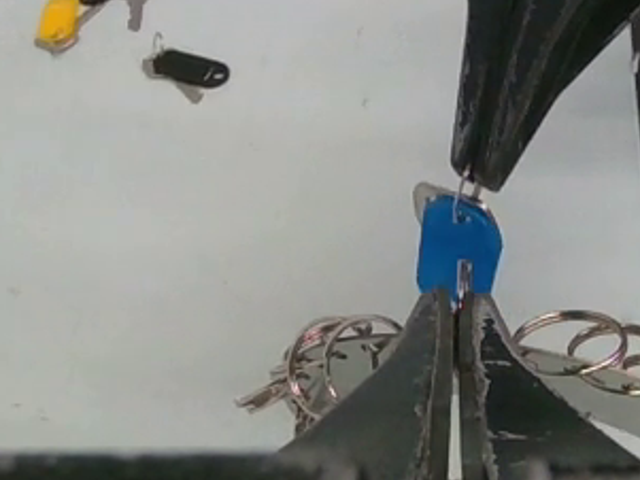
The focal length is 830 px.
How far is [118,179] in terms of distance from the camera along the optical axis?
48.9cm

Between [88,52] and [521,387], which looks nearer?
[521,387]

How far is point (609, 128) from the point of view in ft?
1.538

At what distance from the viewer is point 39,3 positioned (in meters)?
0.589

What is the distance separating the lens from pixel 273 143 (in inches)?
19.27

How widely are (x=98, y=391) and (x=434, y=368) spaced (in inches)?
13.07

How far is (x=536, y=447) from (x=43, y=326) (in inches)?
15.38

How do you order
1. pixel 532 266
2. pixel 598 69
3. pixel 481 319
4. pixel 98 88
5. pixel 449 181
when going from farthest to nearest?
pixel 98 88
pixel 598 69
pixel 449 181
pixel 532 266
pixel 481 319

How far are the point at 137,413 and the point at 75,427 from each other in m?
0.028

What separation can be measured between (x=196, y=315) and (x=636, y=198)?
0.241 meters

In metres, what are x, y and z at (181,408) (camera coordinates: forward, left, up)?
(0.402, 0.062, -0.078)

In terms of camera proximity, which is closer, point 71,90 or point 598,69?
point 598,69

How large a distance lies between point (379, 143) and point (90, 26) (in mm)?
219

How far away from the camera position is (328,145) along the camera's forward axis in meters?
0.484

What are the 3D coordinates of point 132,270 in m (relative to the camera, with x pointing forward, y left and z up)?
(0.451, 0.094, -0.016)

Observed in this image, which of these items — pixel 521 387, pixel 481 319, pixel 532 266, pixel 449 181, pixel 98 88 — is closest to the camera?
pixel 521 387

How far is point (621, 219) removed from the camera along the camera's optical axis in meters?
0.431

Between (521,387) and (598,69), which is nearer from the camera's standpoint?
(521,387)

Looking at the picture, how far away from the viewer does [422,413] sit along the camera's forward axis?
9.3cm

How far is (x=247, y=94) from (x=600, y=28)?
1.111 feet

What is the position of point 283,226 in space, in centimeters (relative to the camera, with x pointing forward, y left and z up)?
(45.4, 1.8, 0.8)

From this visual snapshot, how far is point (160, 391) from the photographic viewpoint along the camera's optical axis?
409 mm

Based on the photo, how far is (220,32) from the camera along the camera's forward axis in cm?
55.1
